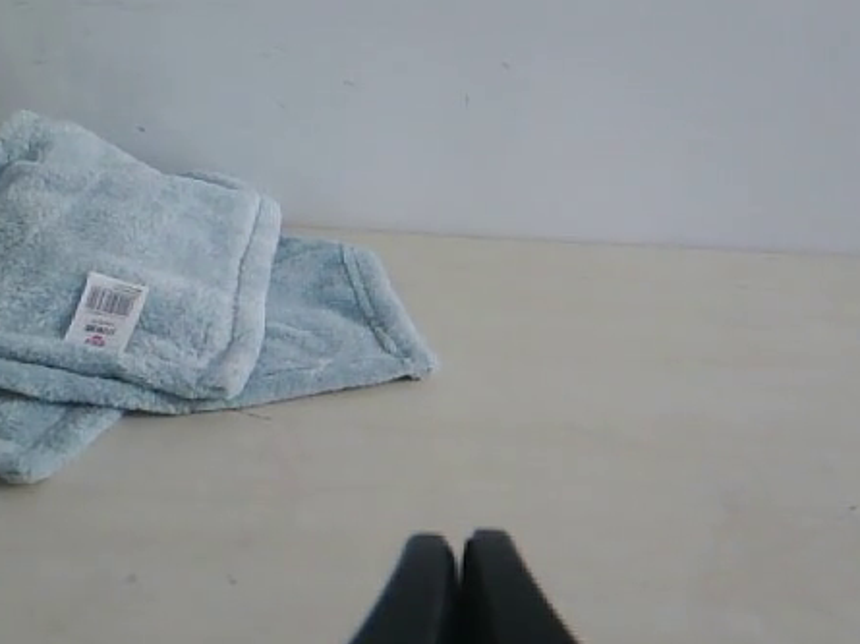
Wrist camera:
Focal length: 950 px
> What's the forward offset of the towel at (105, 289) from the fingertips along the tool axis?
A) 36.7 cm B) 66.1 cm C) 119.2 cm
A
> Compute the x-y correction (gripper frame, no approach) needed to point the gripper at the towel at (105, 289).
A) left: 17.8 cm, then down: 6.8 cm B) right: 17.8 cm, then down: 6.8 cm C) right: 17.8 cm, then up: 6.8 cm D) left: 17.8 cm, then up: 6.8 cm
A
